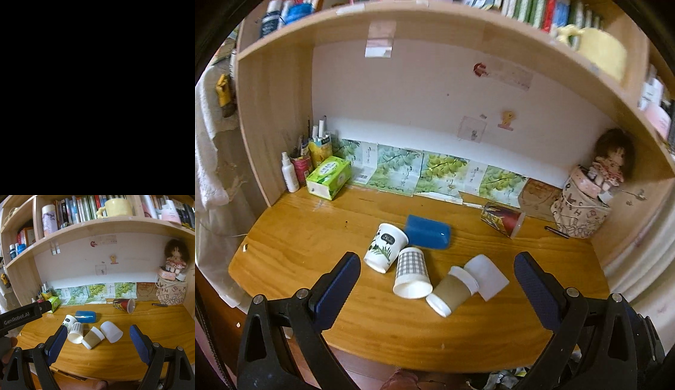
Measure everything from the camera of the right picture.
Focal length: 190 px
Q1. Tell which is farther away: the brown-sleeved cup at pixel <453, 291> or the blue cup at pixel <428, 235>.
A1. the blue cup

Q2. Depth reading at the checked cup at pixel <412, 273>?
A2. 29.9 cm

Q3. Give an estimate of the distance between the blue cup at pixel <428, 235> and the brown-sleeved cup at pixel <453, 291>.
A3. 13.9 cm

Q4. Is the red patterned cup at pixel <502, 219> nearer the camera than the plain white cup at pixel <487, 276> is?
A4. nope

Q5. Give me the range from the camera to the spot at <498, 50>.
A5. 33.8 cm

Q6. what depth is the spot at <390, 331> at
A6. 26.4 cm

